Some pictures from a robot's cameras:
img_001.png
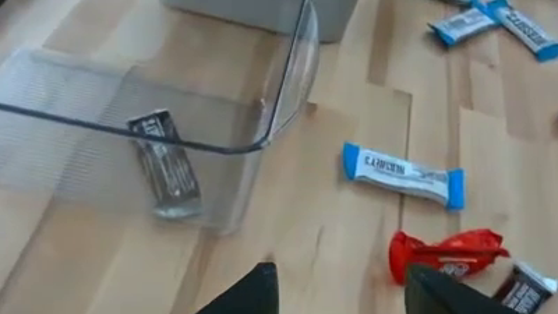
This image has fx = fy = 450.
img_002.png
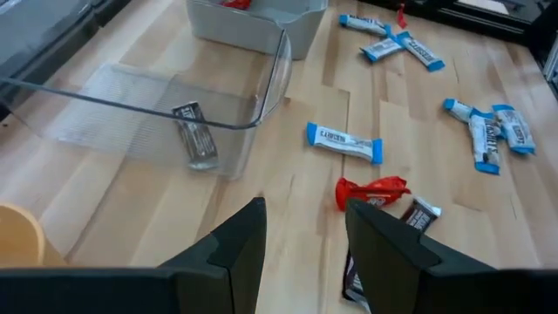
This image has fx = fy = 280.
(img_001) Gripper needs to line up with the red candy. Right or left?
right
